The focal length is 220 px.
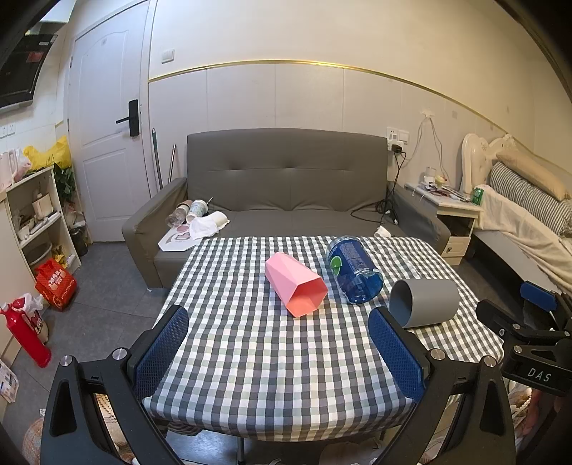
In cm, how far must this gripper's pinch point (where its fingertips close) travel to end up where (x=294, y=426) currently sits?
15.6

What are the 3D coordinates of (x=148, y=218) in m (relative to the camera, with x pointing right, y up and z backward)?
(-0.554, 0.115, -0.823)

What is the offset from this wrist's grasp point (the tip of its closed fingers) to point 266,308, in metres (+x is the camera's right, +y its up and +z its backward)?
(-0.016, -0.060, -0.188)

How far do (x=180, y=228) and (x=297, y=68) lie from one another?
3.554ft

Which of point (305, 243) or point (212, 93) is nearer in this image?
point (305, 243)

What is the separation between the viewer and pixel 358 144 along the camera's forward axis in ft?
3.533

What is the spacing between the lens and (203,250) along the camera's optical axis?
0.456m

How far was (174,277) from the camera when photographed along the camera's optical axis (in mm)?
858

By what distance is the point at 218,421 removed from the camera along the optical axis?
166 millimetres

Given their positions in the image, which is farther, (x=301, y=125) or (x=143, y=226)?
(x=301, y=125)

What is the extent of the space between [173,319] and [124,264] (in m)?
1.549

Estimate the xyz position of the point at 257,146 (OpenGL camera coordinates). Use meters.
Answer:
(-0.107, 0.525, -1.087)

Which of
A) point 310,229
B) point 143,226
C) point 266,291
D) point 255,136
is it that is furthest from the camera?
point 255,136

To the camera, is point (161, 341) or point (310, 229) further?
point (310, 229)

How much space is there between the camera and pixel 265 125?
112.0 centimetres

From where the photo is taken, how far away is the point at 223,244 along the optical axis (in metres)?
0.479

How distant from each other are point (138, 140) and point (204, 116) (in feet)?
1.611

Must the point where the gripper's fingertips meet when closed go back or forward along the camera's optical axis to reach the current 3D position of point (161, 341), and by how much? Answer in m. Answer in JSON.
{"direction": "back", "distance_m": 0.053}

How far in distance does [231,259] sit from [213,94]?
43.32 inches

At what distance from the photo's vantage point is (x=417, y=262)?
413 mm

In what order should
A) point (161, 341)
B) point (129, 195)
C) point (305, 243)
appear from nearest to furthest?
point (161, 341), point (305, 243), point (129, 195)

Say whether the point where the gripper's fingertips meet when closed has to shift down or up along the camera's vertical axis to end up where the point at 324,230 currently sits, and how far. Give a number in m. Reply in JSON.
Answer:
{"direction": "up", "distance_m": 0.098}

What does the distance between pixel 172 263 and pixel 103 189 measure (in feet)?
3.681

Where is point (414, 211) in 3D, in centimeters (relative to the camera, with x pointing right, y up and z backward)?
(67.0, 16.5, -92.1)

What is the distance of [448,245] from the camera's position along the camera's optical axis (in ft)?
3.639

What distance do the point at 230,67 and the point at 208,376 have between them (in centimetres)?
137.5

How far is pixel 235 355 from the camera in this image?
9.64 inches
